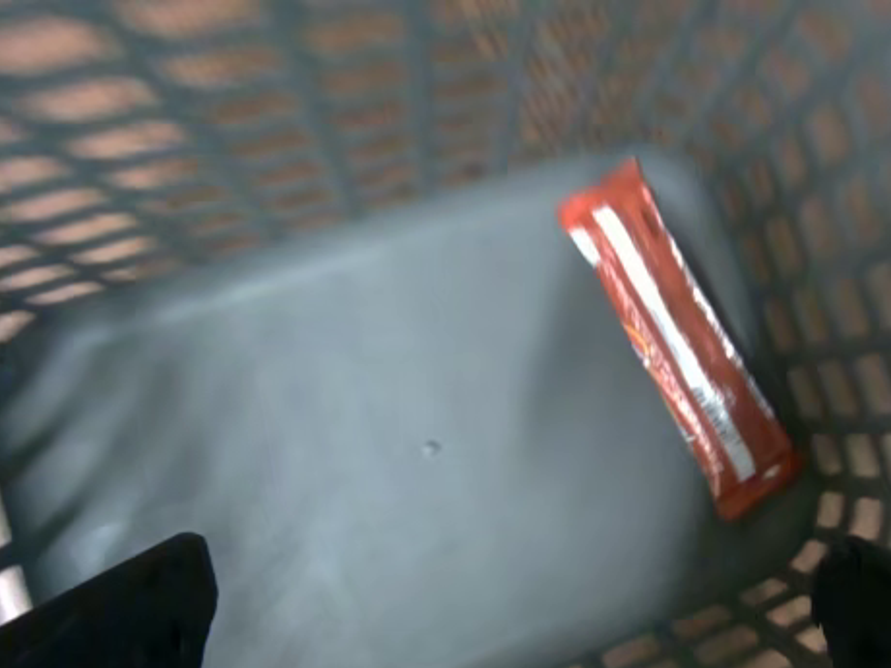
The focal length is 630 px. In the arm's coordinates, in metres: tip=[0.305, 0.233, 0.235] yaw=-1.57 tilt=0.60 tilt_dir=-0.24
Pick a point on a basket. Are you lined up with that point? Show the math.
Basket: at (140, 144)
Where the gripper would land if it went straight down: (436, 475)
Gap right in the image ~ -0.098 m
Gap up in the image ~ 0.106 m
Image right, in the arm's axes = (cos(yaw), sin(yaw)) = (cos(-1.57), sin(-1.57)) = (0.001, -1.000)
Image up, in the arm's axes = (-sin(yaw), cos(yaw)) = (1.000, 0.001)
Move = gap right * image right + gap up * image up = -0.098 * (0.001, -1.000) + 0.106 * (1.000, 0.001) = (0.106, 0.098) m
New position = tip + move = (0.305, 0.233) + (0.106, 0.098) = (0.411, 0.331) m
Distance to move = sqrt(0.106**2 + 0.098**2) = 0.144 m
Lined up (within 0.02 m)? 0.144 >= 0.02, so no
